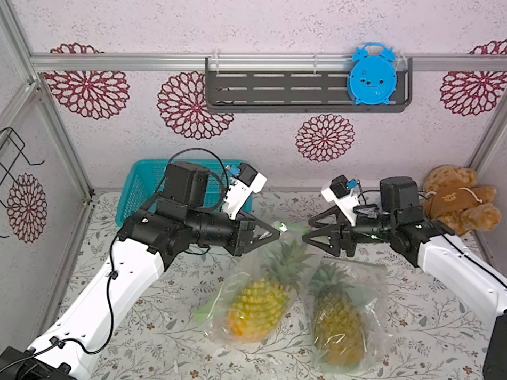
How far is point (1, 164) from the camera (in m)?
0.811
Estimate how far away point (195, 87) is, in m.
1.020
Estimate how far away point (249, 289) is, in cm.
86.2
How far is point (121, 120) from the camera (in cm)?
109.0
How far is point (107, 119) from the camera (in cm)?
108.5
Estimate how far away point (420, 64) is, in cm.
93.1
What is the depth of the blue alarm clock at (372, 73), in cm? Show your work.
Edges: (348, 73), (395, 73)
Physical size ≈ 10.5 cm
Apparent size = 395 − 348 = 47 px
Focal length ≈ 400 px
Depth = focal length × physical size ÷ apparent size = 400 × 10.5 ÷ 47 = 89.4 cm
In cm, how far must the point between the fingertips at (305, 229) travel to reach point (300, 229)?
2.5
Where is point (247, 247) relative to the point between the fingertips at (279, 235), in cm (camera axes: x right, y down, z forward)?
-5.6, 1.9, -4.4
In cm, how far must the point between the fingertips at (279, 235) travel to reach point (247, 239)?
9.4
